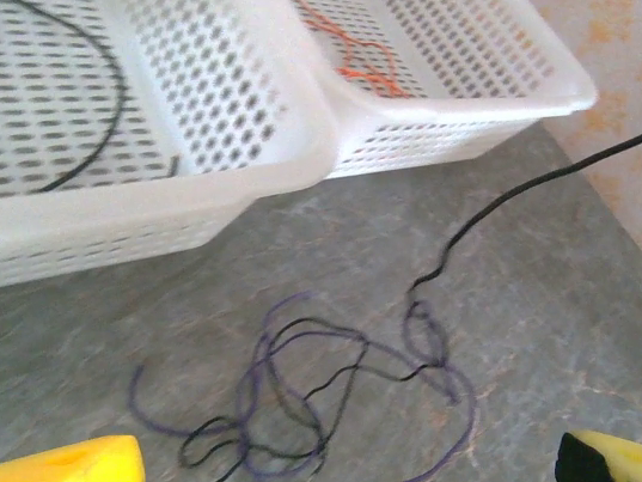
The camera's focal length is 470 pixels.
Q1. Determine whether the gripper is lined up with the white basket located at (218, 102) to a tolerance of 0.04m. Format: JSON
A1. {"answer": false}

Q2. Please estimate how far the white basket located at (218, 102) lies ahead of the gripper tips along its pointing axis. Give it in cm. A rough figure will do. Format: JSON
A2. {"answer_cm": 21}

